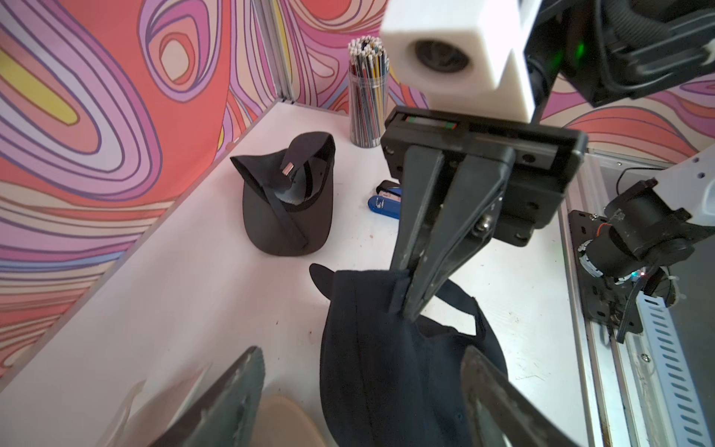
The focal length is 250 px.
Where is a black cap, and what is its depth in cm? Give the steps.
Location: (294, 202)
Edge pixels: (242, 206), (333, 187)
Size in pixels = √((333 - 242)² + (206 - 187)²) = 93 px
Actual size ≈ 17.0 cm
Depth = focal length × actual size / size in pixels = 250 × 17.0 / 93 = 45.7 cm
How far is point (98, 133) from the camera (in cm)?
38.8
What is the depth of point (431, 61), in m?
0.098
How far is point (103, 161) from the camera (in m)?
0.402
